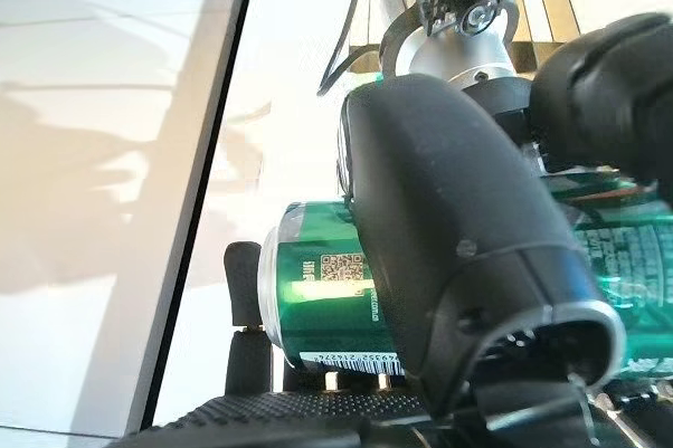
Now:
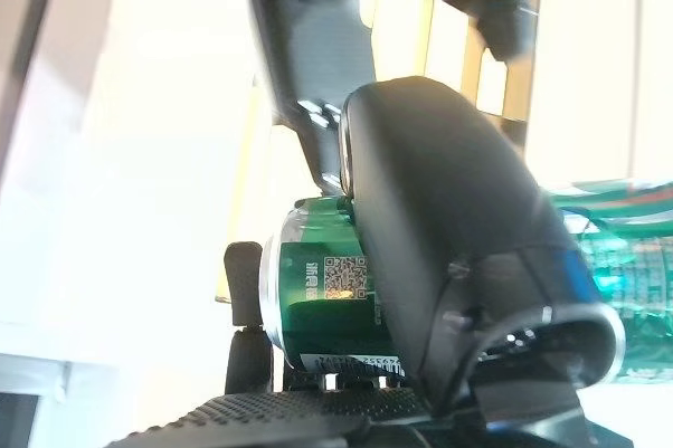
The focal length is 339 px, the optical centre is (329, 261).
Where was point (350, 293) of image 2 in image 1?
moved
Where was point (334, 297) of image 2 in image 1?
moved
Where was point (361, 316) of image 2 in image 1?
moved
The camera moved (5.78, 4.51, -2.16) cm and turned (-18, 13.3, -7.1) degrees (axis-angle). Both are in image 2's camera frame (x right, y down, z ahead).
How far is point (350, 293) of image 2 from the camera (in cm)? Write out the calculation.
In image 1: it moved, so can't triangulate
Depth by eye ≈ 8.2 cm
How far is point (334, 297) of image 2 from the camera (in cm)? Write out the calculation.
In image 1: it moved, so can't triangulate
Depth by eye ≈ 8.3 cm
